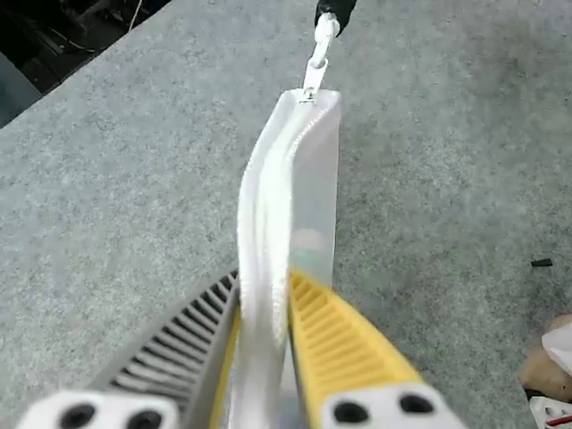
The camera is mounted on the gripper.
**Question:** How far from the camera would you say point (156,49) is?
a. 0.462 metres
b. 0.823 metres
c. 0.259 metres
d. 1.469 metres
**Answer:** a

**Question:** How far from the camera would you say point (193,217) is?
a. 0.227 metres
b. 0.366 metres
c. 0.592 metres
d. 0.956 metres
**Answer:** b

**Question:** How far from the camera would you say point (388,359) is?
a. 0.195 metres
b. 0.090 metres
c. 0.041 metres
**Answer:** b

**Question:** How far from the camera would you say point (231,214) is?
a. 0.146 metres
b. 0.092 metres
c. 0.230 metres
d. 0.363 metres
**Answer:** d

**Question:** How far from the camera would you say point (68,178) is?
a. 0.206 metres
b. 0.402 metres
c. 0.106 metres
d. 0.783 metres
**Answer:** b

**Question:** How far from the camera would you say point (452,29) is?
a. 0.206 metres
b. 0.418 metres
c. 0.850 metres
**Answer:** b

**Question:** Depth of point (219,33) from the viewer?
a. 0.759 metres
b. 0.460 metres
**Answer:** b

